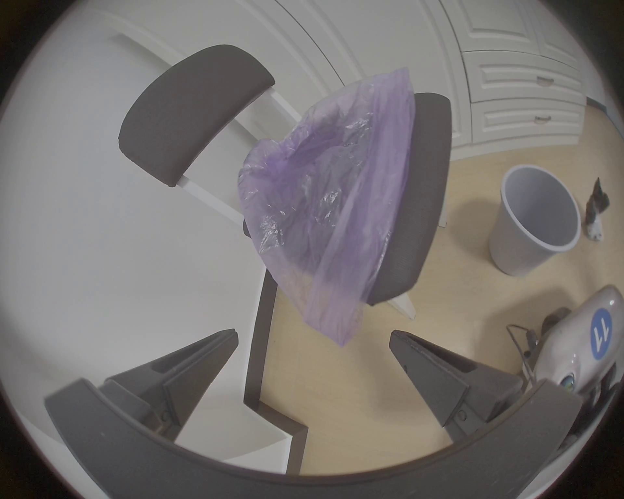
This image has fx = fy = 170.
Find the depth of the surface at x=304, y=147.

290 mm

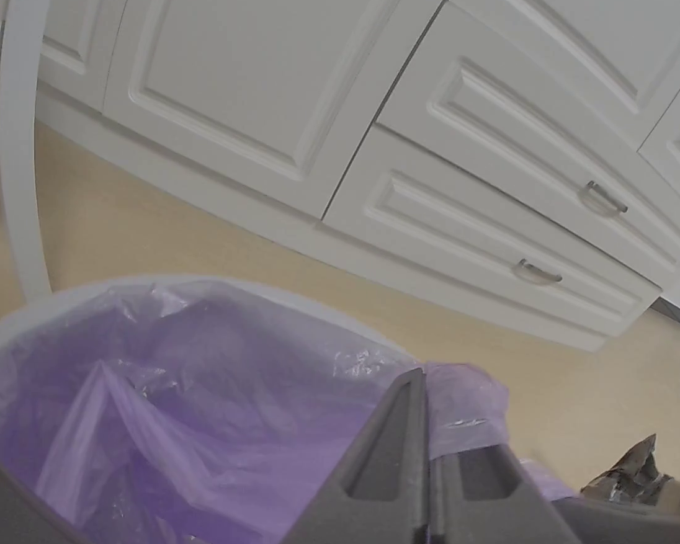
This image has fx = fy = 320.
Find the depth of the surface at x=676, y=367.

871 mm

